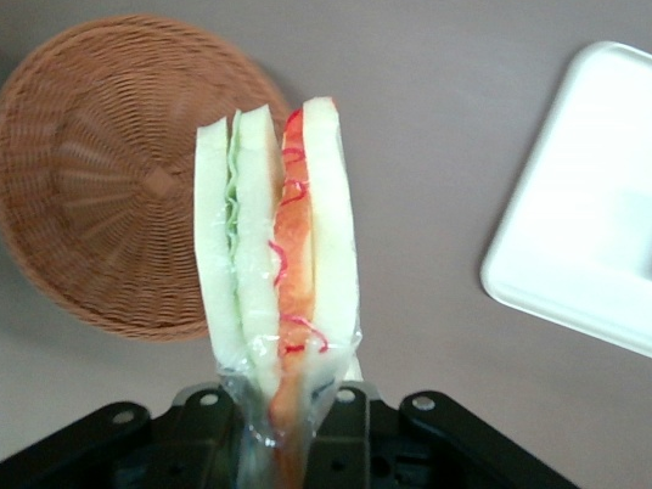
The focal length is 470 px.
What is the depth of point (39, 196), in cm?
45.2
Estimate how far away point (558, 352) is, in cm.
49.1
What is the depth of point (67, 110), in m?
0.44
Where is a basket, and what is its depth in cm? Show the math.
Pixel: (96, 117)
Edge pixels: (66, 308), (174, 20)
Size in pixels = sqrt((174 - 66)^2 + (308 - 20)^2) = 308 px
Real size: about 28.5 cm
Depth = focal length * real size / size in pixels = 470 * 28.5 / 308 = 43.5 cm
